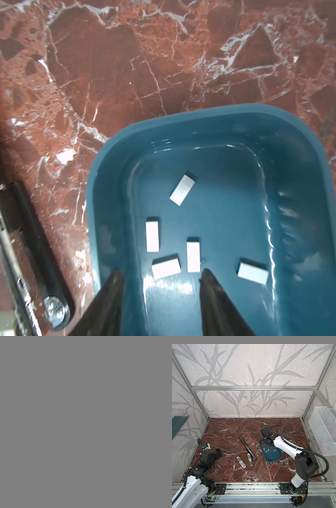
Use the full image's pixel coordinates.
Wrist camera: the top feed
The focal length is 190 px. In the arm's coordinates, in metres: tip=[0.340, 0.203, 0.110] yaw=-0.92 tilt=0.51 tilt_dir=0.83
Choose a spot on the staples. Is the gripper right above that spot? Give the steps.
Staples: pixel (183, 189)
Spot straight below the gripper: (166, 226)
Offset right in the image: about 0.017 m
Offset up in the image: about 0.035 m
Image right, in the arm's axes = (cos(yaw), sin(yaw)) = (cos(-0.92), sin(-0.92)) = (0.606, -0.796)
Image up, in the arm's axes = (-sin(yaw), cos(yaw)) = (0.796, 0.606)
Move = offset right * image right + offset up * image up = 0.017 * (0.606, -0.796) + 0.035 * (0.796, 0.606) = (0.038, 0.008) m
Target = tip + move = (0.340, 0.203) + (0.038, 0.008) = (0.378, 0.211) m
Length of the move = sqrt(0.038^2 + 0.008^2) = 0.039 m
Lined up (within 0.02 m)? 0.039 >= 0.02, so no
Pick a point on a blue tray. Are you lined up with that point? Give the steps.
Blue tray: pixel (102, 186)
Spot straight below the gripper: (166, 226)
Offset right in the image: about -0.046 m
Offset up in the image: about 0.040 m
Image right, in the arm's axes = (cos(yaw), sin(yaw)) = (cos(-0.92), sin(-0.92)) = (0.606, -0.796)
Image up, in the arm's axes = (-sin(yaw), cos(yaw)) = (0.796, 0.606)
Move = offset right * image right + offset up * image up = -0.046 * (0.606, -0.796) + 0.040 * (0.796, 0.606) = (0.004, 0.061) m
Target = tip + move = (0.340, 0.203) + (0.004, 0.061) = (0.344, 0.264) m
Length of the move = sqrt(0.004^2 + 0.061^2) = 0.061 m
Lined up (within 0.02 m)? 0.061 >= 0.02, so no
